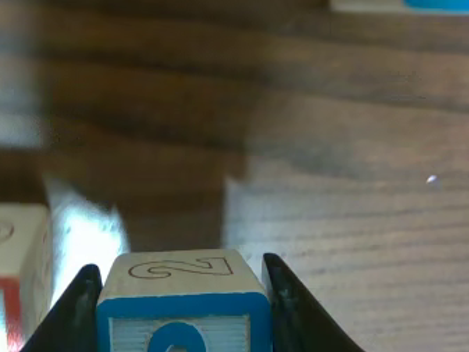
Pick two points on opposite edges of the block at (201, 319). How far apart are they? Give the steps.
Real span ≈ 2.9 cm
Edge pixels: (96, 319), (270, 319)
Apparent span = 270 - 96 = 174 px
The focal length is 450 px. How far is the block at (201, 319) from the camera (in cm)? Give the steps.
Distance from the camera = focal length × real span / apparent span = 450 × 2.9 / 174 = 7.5 cm
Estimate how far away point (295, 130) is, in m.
0.11
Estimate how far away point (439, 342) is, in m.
0.13
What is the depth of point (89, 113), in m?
0.11
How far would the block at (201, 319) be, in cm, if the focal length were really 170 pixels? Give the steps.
Distance from the camera = focal length × real span / apparent span = 170 × 2.9 / 174 = 2.8 cm
